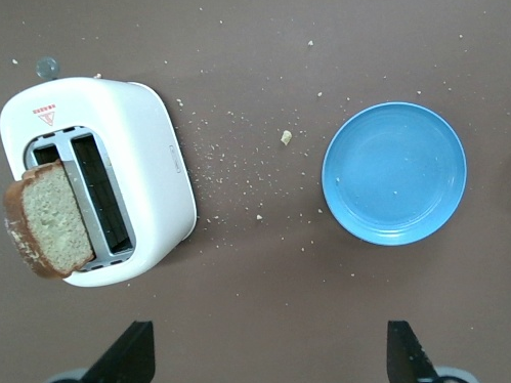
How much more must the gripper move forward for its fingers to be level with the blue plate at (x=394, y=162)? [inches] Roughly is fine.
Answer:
16 in
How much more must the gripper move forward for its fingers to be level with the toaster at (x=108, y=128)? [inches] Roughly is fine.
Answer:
10 in
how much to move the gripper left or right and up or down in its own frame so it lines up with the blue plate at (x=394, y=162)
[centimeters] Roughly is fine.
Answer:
right by 15 cm, then up by 5 cm
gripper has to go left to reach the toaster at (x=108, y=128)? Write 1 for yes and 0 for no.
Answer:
1
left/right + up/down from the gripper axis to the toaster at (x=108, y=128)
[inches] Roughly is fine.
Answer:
left by 7 in, then up by 4 in
